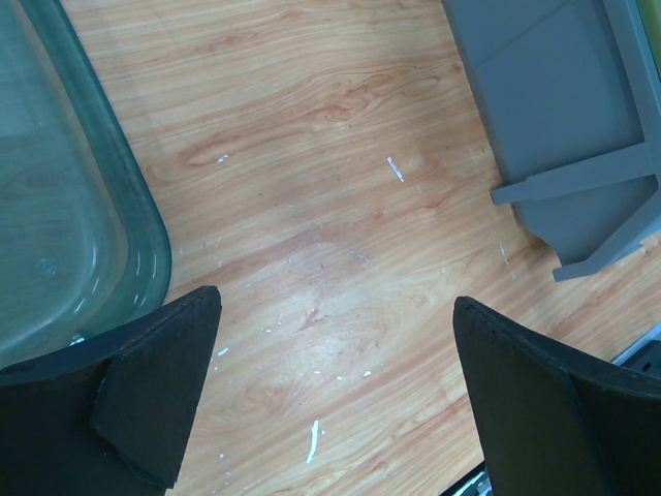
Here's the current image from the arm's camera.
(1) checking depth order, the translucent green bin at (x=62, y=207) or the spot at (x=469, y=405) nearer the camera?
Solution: The translucent green bin at (x=62, y=207), I think.
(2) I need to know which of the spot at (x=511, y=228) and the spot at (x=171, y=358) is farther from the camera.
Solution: That's the spot at (x=511, y=228).
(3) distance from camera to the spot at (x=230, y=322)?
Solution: Estimated at 0.316 metres.
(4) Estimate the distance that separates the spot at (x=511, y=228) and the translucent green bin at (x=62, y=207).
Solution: Somewhere around 0.404 metres.
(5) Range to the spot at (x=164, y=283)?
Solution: It's 0.300 metres away.
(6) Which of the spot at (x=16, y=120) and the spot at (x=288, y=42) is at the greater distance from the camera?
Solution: The spot at (x=288, y=42) is more distant.
